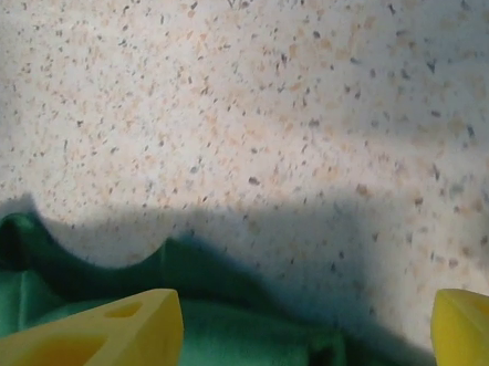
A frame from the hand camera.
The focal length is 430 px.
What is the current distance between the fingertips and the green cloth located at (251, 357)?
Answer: About 2 cm.
